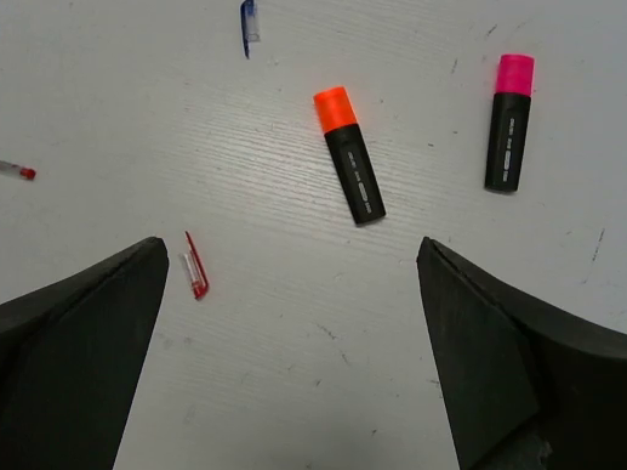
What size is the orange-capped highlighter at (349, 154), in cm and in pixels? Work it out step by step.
Actual size ≈ 10.5 cm
Endpoints: (328, 90), (371, 220)
Apparent size = sqrt((371 - 328)^2 + (220 - 90)^2) = 137 px
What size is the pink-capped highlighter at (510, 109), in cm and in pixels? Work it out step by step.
Actual size ≈ 10.6 cm
Endpoints: (501, 191), (517, 55)
Apparent size = sqrt((517 - 501)^2 + (191 - 55)^2) = 137 px
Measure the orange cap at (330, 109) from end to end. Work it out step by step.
Actual size ≈ 2.6 cm
Endpoints: (317, 114), (350, 103)
Apparent size = sqrt((350 - 317)^2 + (114 - 103)^2) = 35 px
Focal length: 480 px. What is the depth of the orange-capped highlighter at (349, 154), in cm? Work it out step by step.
Depth = focal length * actual size / apparent size = 480 * 10.5 / 137 = 36.8 cm
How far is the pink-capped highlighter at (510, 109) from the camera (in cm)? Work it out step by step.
Depth = focal length * actual size / apparent size = 480 * 10.6 / 137 = 37.1 cm
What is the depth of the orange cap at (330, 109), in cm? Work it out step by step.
Depth = focal length * actual size / apparent size = 480 * 2.6 / 35 = 35.7 cm
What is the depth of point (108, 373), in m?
0.11
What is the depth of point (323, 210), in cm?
36.4
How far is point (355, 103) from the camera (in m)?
0.38
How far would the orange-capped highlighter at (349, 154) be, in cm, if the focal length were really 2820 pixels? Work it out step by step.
Depth = focal length * actual size / apparent size = 2820 * 10.5 / 137 = 216.1 cm
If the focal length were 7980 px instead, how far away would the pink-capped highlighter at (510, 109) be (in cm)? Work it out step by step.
Depth = focal length * actual size / apparent size = 7980 * 10.6 / 137 = 617.4 cm
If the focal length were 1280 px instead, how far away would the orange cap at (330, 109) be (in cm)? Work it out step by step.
Depth = focal length * actual size / apparent size = 1280 * 2.6 / 35 = 95.1 cm
